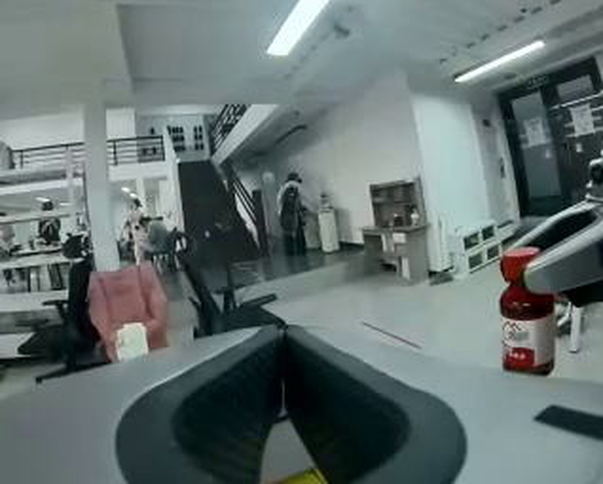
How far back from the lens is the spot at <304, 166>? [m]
About 5.653 metres.
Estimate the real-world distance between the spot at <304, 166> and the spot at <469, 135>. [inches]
About 121.7 inches.
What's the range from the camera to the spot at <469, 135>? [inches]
Looks like 150.6 inches.
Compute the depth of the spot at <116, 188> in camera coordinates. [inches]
It's about 294.6 inches away.
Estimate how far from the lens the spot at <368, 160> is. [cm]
Somewhere near 417.7 centimetres.
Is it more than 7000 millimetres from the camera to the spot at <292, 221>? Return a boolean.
False
